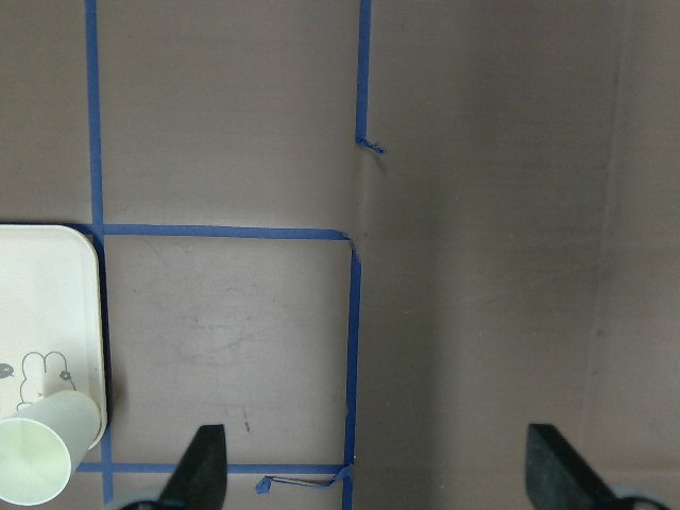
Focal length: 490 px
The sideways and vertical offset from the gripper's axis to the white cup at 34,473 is 0.28 m to the left and 0.16 m down.
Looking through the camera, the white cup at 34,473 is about 0.43 m away.
